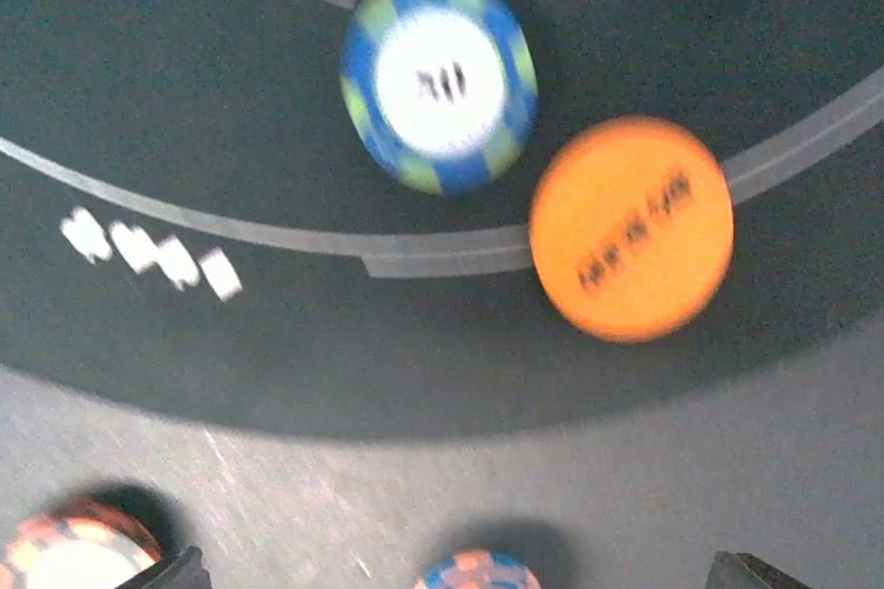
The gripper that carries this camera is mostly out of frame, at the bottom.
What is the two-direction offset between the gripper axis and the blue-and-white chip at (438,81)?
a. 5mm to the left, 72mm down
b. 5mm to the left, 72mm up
b.

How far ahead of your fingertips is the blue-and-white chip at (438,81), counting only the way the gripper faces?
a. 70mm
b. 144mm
a.

